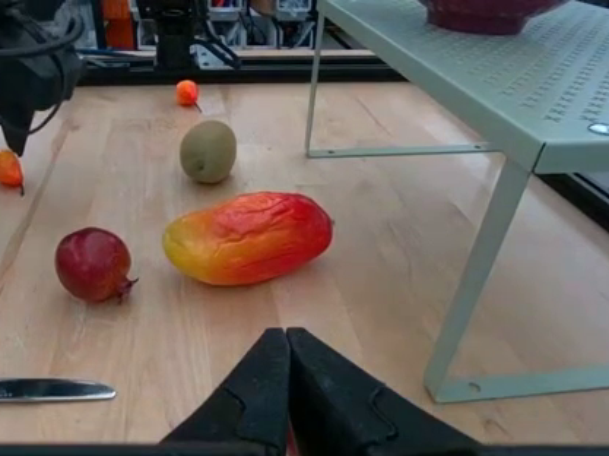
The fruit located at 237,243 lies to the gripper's left.
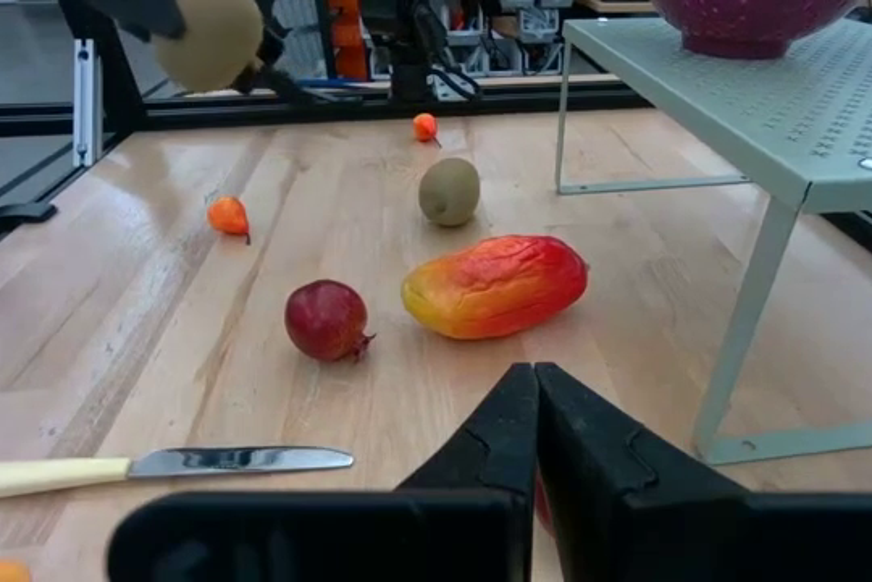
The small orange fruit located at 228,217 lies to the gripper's left.
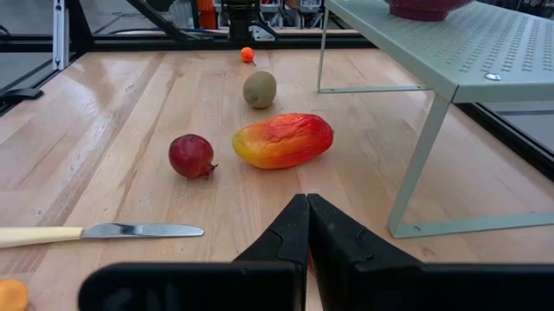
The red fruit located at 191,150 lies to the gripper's left.
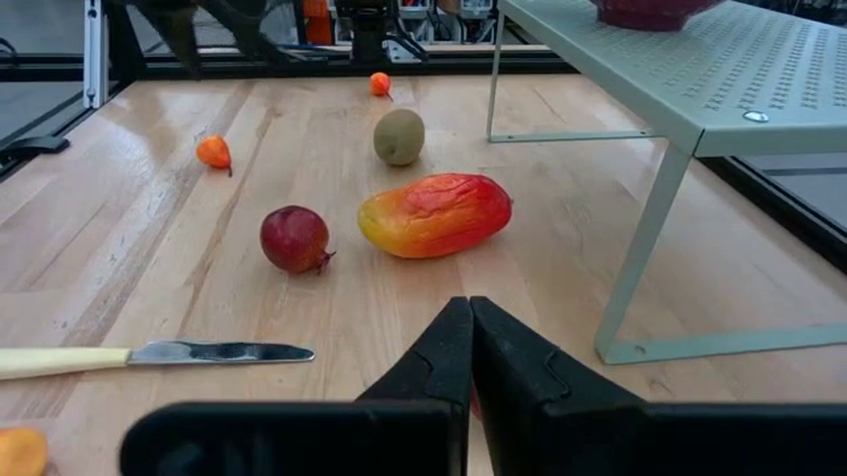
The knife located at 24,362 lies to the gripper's left.
